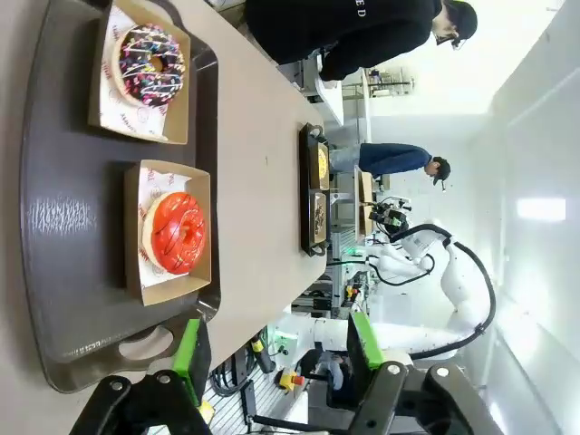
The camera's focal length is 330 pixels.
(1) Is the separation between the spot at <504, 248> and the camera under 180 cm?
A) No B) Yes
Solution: A
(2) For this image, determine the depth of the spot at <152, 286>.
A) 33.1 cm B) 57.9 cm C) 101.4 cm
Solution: A
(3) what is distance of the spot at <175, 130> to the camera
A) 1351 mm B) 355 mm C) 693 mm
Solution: B
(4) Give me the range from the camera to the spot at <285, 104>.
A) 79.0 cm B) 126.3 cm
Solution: A
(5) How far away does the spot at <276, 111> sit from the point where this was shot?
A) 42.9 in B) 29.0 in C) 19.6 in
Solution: B
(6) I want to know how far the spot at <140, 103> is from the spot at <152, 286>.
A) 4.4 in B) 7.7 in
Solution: B
